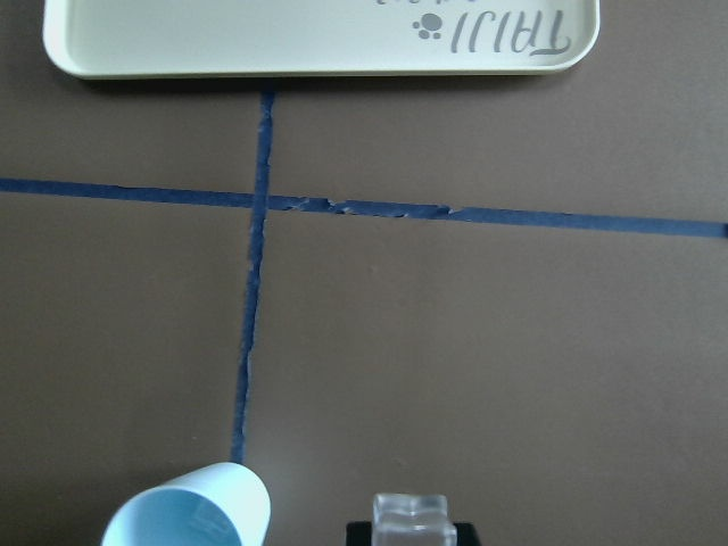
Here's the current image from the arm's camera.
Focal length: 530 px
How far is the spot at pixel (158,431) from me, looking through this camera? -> 35.3 centimetres.
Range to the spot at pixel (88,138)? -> The spot at pixel (88,138) sits about 37.3 centimetres away.
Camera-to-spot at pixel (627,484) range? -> Around 32.9 centimetres.
